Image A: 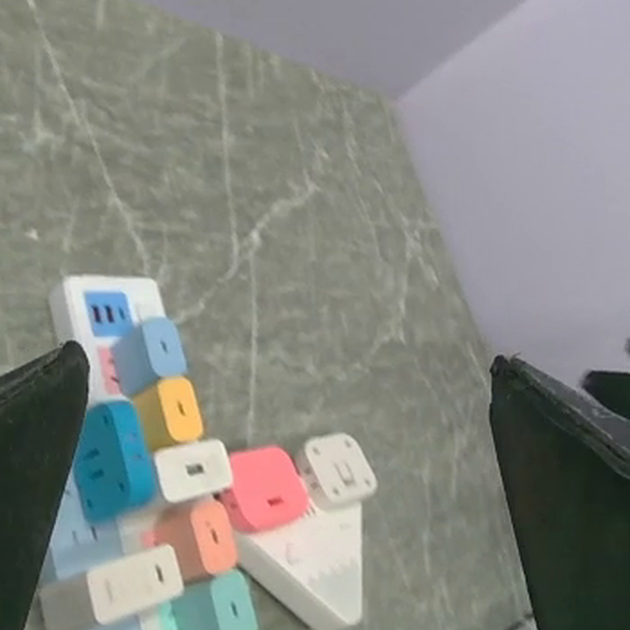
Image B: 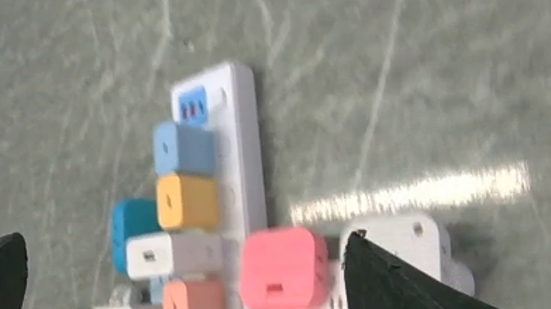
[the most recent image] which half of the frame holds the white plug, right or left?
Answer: Left.
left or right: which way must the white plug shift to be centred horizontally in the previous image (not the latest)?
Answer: Right.
